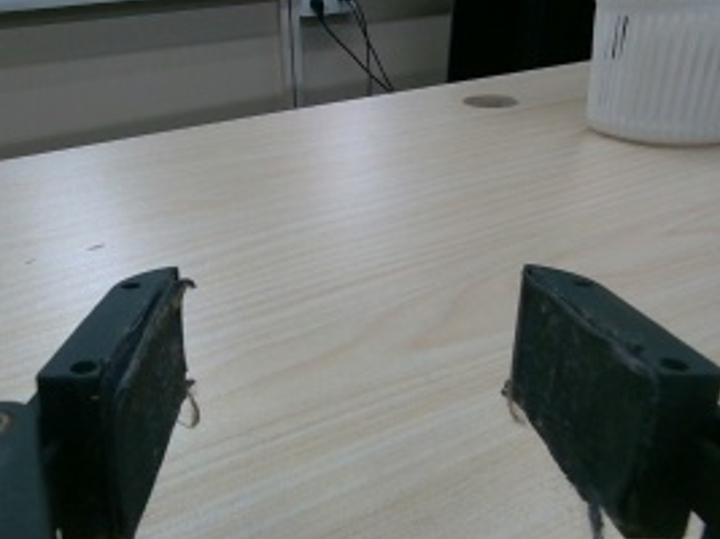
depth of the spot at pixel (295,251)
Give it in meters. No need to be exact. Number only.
0.29

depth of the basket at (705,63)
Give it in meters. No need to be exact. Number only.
0.38

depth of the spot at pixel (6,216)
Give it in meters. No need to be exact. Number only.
0.33

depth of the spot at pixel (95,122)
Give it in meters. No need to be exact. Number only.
1.46

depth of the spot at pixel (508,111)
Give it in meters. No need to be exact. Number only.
0.52

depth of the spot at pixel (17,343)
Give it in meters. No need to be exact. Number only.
0.22

